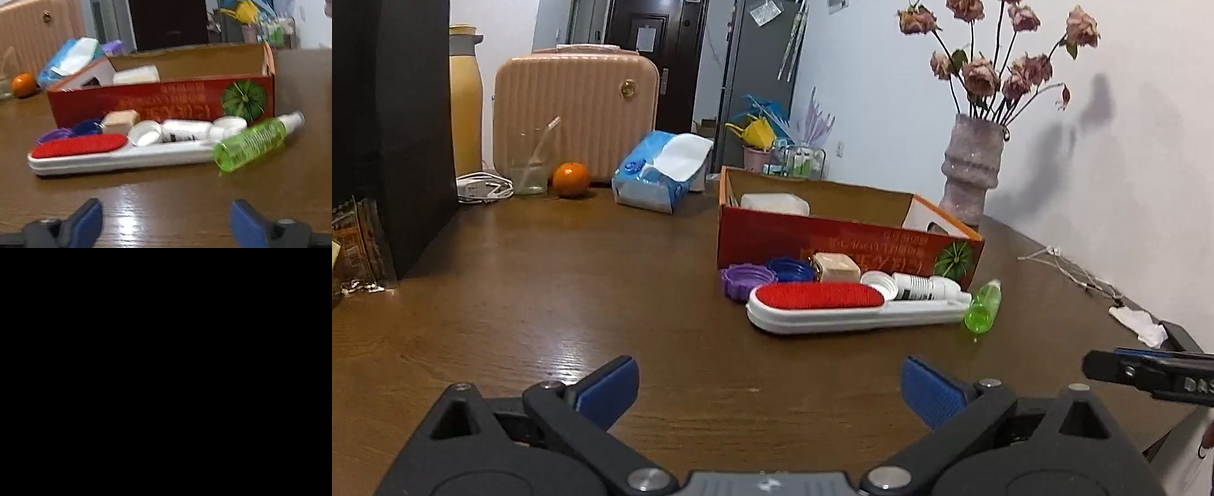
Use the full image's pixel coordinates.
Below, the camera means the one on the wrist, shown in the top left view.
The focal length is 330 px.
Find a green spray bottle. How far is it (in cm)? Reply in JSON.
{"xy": [255, 141], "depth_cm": 33.5}
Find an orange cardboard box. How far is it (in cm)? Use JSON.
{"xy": [166, 99], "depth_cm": 43.0}
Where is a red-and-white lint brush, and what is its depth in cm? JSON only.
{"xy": [105, 152], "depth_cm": 36.0}
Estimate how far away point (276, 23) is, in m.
2.022
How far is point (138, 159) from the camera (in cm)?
35.6
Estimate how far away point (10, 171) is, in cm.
40.3
